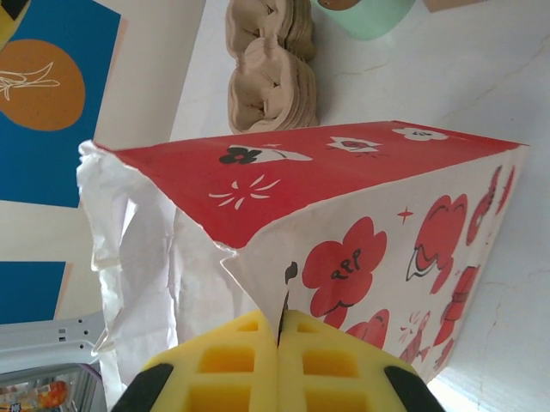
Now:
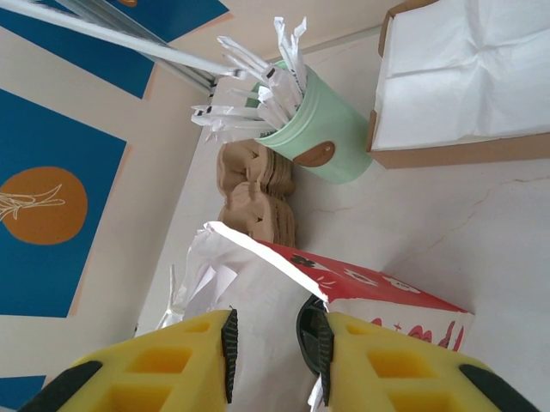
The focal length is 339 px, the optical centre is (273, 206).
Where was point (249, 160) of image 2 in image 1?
[263, 18]
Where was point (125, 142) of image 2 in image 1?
[119, 16]
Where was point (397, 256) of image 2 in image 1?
[436, 113]
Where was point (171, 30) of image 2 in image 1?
out of view
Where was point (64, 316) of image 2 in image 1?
[76, 206]
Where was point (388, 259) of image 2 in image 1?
[424, 118]
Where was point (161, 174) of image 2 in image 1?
[162, 57]
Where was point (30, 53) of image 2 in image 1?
out of view
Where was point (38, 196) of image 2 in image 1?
[28, 75]
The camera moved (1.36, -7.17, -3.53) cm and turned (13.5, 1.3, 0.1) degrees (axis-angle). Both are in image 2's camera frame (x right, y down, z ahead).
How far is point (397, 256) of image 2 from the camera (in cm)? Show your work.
Same point in image 1: (436, 113)
Lens distortion: small
Corrected for the turn = (436, 113) rotated by (-13.5, -1.3, -0.1) degrees = (421, 195)
Parallax in y = 195 - 256 = -61 px
Pixels from centre = 195 - 206 = -11 px
Depth = (focal length × move down - pixels from centre × move ahead) / parallax = (339 × (-7.17) - (-11) × (-3.53)) / (-61) = (-2430.63 - 38.83) / (-61) = -2469.46 / (-61) = 40.5 cm
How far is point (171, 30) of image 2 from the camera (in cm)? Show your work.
Same point in image 1: out of view, so can't triangulate
Depth by eye ≈ 73.3 cm
